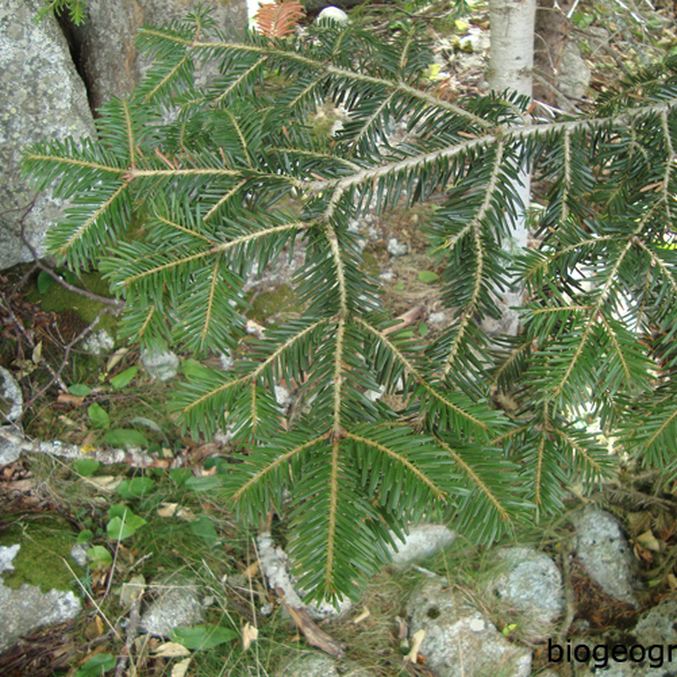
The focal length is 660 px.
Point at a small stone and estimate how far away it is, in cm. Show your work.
Pixel: (607, 556)
Opposite edges: (585, 511), (631, 606)
Span in pixels = √((631 − 585)² + (606 − 511)²) = 106 px
True span ≈ 15.0 cm
Distance = focal length × true span ÷ span in pixels = 660 × 15.0 ÷ 106 = 93.4 cm
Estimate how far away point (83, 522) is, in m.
0.890
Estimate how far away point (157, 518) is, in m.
0.915
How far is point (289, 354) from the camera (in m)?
0.468
